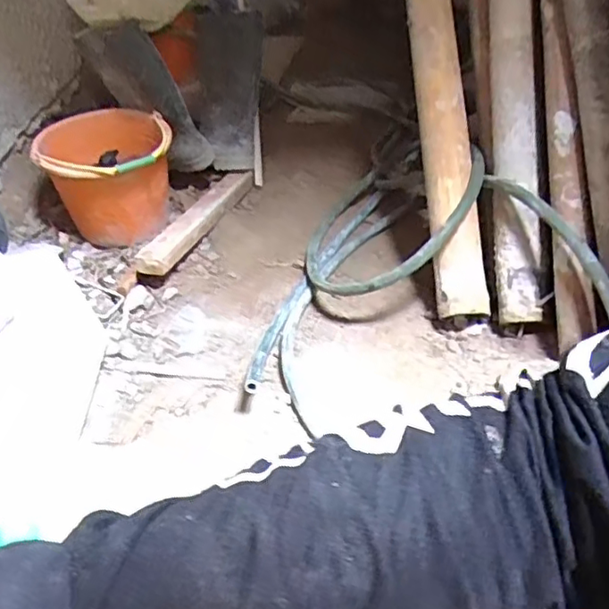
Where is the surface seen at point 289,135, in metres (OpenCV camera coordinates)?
(-0.040, -0.460, 1.724)

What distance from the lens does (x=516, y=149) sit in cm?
106.1

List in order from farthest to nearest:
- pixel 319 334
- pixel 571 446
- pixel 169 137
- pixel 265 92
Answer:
pixel 265 92 → pixel 169 137 → pixel 319 334 → pixel 571 446

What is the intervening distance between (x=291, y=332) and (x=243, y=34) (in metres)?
0.843

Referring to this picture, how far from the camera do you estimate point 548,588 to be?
25.7cm

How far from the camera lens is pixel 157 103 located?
4.759ft

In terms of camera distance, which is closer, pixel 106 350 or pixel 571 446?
pixel 571 446

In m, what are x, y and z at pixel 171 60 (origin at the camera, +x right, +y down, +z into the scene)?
(-0.355, -0.655, 1.699)

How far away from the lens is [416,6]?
1.215 m

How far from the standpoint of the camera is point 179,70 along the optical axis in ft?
5.725

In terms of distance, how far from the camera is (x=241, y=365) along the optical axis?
3.534ft

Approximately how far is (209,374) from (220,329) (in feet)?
0.380

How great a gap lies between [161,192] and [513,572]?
1.290 meters

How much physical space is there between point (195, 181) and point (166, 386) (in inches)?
27.10

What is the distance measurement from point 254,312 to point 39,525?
0.505 metres

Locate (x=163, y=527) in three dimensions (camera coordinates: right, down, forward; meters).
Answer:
(-0.052, 0.083, 0.235)

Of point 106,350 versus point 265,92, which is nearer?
point 106,350

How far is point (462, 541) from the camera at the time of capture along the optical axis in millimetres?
242

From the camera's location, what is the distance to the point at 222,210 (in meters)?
1.462

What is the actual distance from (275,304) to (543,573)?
931 millimetres

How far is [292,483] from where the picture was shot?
9.94 inches

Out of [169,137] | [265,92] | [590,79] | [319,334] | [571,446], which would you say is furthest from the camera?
[265,92]
